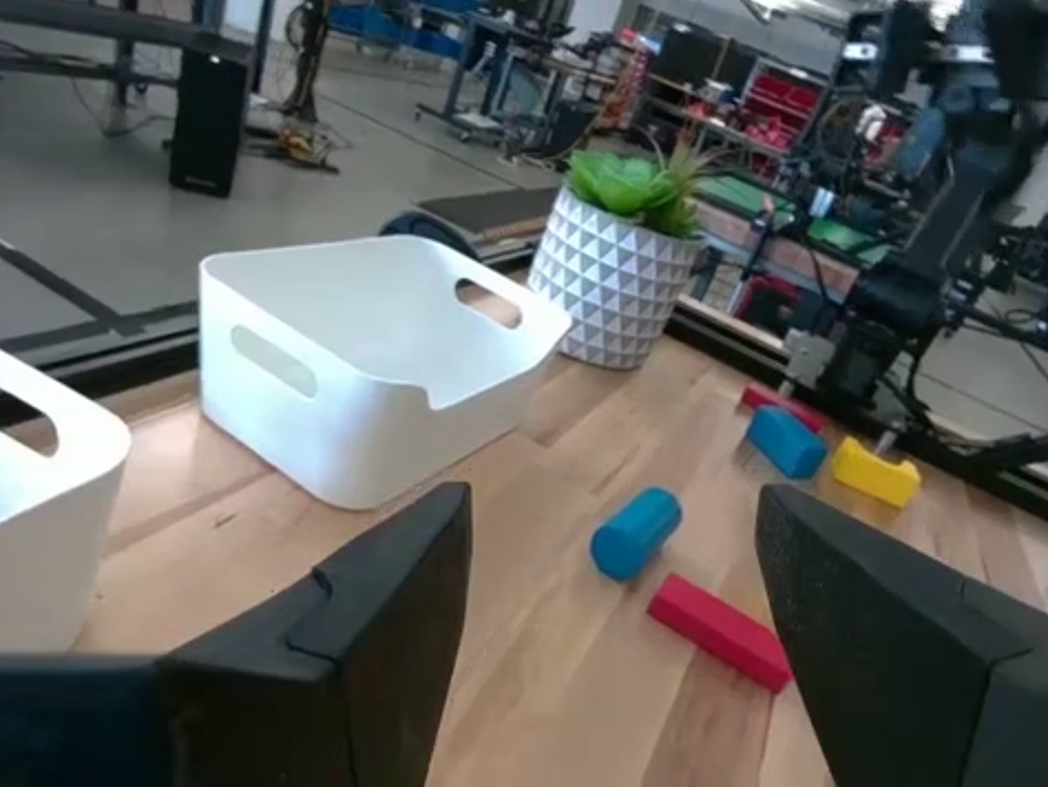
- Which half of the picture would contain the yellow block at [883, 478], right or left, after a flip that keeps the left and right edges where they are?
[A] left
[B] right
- B
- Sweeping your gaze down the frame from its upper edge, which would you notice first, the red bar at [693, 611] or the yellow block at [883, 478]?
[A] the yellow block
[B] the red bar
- A
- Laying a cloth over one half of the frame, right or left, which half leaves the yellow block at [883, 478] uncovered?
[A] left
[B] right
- A
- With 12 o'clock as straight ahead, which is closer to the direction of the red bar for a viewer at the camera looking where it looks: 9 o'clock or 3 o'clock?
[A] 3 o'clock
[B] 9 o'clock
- A
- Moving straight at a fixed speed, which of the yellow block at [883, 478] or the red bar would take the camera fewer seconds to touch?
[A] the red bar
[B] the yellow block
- A
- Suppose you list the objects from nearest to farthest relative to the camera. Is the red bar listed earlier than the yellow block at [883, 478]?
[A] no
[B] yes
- B
